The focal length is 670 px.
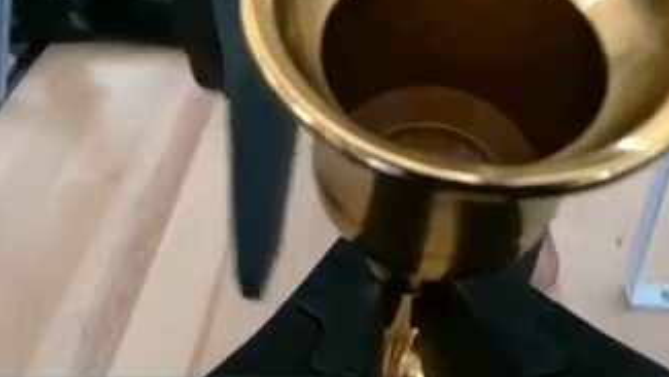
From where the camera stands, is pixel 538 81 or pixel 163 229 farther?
pixel 163 229

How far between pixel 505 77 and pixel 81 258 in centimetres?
36.7

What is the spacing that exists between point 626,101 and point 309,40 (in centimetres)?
3.7

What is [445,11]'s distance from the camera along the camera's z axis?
89mm

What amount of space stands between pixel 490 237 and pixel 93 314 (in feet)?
1.143

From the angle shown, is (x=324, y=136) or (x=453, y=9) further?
(x=453, y=9)

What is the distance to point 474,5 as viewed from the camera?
0.290 feet

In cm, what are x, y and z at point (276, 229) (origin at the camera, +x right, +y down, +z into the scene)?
(-1.0, 0.7, 11.7)

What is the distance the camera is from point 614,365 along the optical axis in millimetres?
62

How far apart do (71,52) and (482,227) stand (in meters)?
0.592

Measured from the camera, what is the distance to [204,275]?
0.391 meters

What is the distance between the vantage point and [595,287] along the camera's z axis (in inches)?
14.20

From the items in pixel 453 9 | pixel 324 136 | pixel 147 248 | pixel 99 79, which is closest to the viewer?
pixel 324 136

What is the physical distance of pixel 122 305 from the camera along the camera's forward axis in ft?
1.246

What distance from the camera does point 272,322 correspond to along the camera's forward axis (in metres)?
0.071

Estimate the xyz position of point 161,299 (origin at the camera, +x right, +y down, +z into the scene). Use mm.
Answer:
(-98, 62, 381)

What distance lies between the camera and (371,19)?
88 millimetres

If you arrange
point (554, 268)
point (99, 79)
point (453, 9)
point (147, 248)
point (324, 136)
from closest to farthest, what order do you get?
point (324, 136), point (453, 9), point (554, 268), point (147, 248), point (99, 79)

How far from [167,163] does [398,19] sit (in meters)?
0.397

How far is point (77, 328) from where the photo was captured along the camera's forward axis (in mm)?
372

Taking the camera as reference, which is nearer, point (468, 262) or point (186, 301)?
point (468, 262)

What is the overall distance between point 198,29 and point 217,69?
1.1 centimetres

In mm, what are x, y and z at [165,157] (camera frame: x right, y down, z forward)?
(-119, -23, 470)
